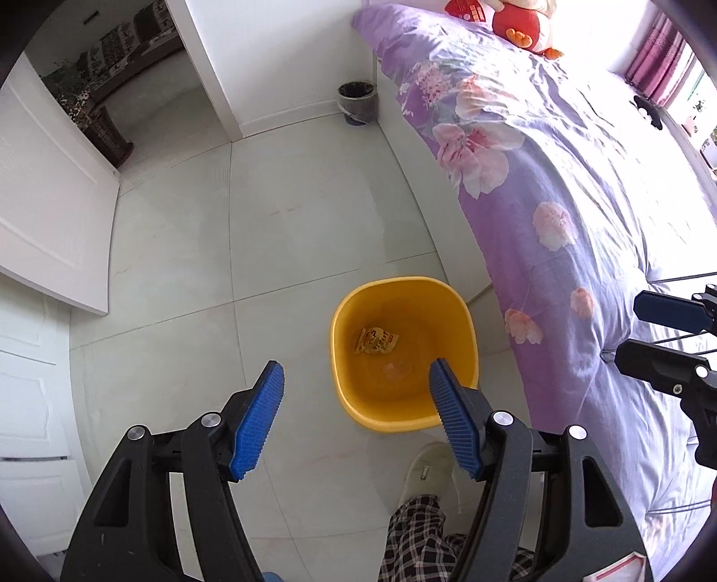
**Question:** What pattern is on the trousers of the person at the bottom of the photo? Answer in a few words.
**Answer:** A dark and light plaid

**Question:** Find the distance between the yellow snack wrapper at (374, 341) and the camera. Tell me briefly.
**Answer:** Looking through the camera, the yellow snack wrapper at (374, 341) is about 58.9 centimeters away.

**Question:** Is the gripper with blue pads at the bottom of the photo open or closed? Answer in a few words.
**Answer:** It is open

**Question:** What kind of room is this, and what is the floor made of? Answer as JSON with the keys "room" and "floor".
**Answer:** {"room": "bedroom", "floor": "light tiles"}

